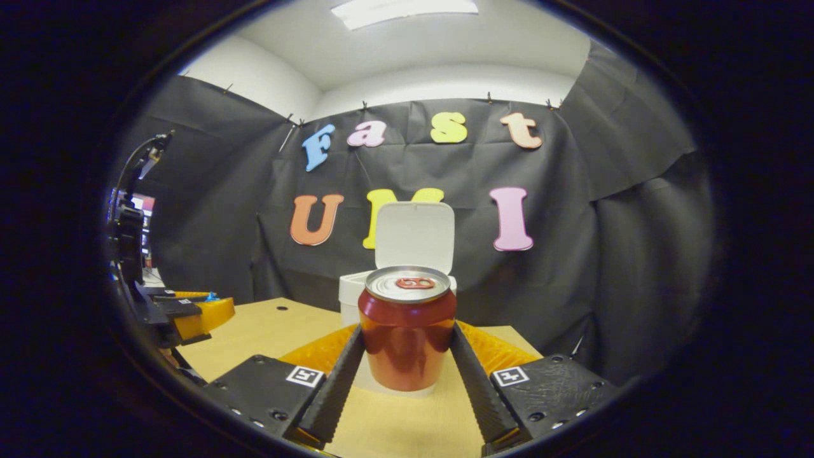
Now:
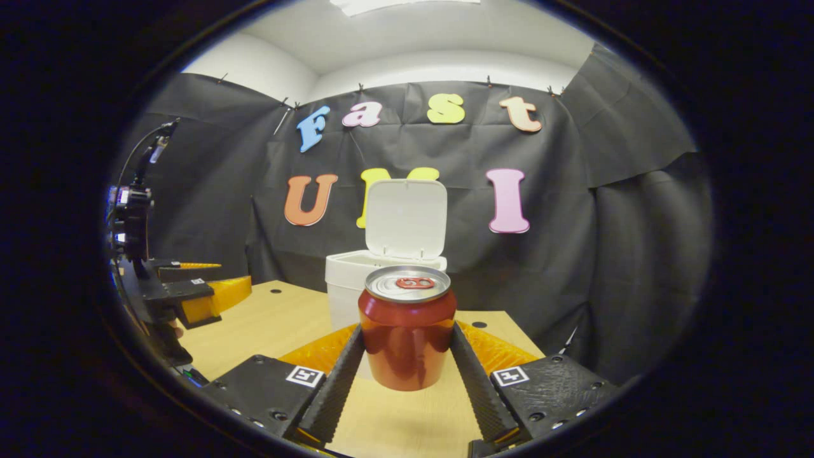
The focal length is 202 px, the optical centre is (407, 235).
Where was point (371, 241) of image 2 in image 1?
[380, 261]
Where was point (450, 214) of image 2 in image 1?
[457, 234]
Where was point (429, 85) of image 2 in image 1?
[432, 103]
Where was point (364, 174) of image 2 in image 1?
[370, 195]
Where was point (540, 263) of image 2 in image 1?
[544, 278]
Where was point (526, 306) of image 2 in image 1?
[532, 320]
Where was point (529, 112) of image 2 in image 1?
[529, 128]
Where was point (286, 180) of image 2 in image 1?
[292, 199]
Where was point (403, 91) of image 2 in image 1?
[406, 110]
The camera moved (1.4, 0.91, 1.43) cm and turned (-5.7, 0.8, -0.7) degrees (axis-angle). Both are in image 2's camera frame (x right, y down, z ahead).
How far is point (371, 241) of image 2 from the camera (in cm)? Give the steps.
Same point in image 1: (380, 261)
Lens distortion: small
Without the rotation = (380, 261) rotated by (5.7, -0.8, 0.7) degrees = (377, 240)
Parallax in x = 377 − 371 = 6 px, too small to triangulate
Depth by eye ≈ 50.0 cm
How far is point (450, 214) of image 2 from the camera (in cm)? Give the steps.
Same point in image 1: (457, 234)
Lens distortion: small
Without the rotation = (457, 234) rotated by (5.7, -0.8, 0.7) degrees = (454, 214)
Parallax in x = 454 − 450 = 4 px, too small to triangulate
Depth by eye ≈ 79.1 cm
